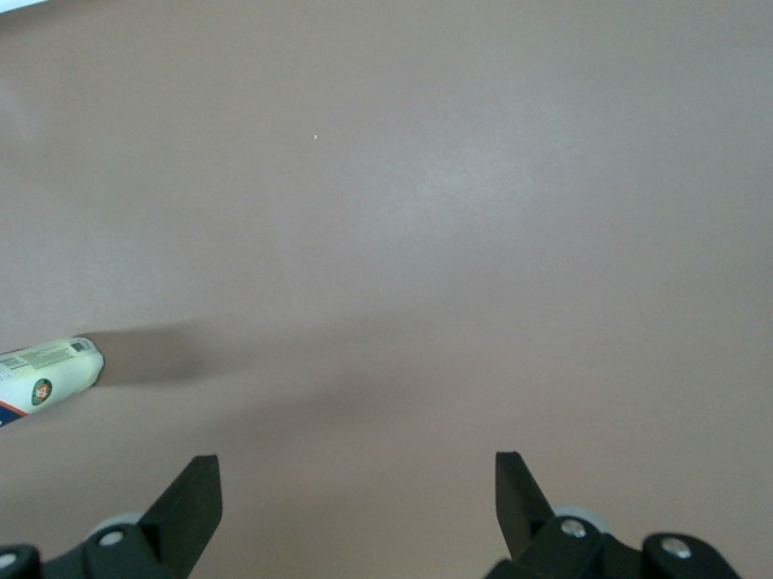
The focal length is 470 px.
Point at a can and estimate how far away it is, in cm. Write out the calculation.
Pixel: (48, 378)
Edges: (33, 346), (56, 402)
Size in the image = √((56 - 33)² + (402 - 346)²) = 61 px
Physical size ≈ 6.8 cm
Distance from the camera = focal length × physical size / size in the image = 470 × 6.8 / 61 = 52.4 cm
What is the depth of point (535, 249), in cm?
60.1
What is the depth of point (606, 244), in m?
0.600
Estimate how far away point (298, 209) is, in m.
0.597
